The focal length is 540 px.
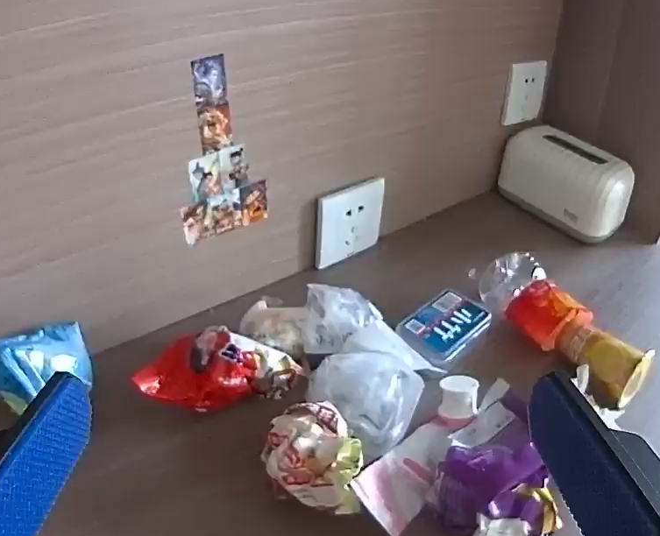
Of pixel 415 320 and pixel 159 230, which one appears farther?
pixel 415 320

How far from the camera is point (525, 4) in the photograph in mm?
567

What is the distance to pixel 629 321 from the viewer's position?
0.511 meters

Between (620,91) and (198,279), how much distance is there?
562mm

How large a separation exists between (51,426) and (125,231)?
1.114 ft

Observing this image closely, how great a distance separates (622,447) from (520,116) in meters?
0.655

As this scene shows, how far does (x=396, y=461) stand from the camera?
1.219 feet

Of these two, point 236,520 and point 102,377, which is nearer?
point 236,520

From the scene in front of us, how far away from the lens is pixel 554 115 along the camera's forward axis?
27.37 inches

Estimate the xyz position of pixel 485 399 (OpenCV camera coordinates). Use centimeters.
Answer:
(13.0, 11.1, 43.0)

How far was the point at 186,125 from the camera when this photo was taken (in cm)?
39.0

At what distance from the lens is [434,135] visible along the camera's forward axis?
57.9 cm

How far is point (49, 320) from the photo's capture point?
1.307ft

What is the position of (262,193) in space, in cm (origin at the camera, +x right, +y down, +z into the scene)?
(-6.0, -6.6, 47.4)

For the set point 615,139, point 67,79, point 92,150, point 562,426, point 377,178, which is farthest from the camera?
point 615,139

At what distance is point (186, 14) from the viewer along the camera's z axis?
1.118ft

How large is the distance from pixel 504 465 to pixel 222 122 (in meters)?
0.323

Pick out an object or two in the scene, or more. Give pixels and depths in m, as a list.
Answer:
- balled wrapper [308, 458]: 0.321 m
- white toaster [566, 182]: 0.608 m
- blue crumpled bag [36, 362]: 0.341 m
- red snack bag [198, 370]: 0.372 m
- purple wrapper [492, 484]: 0.304 m
- blue card box [443, 327]: 0.456 m
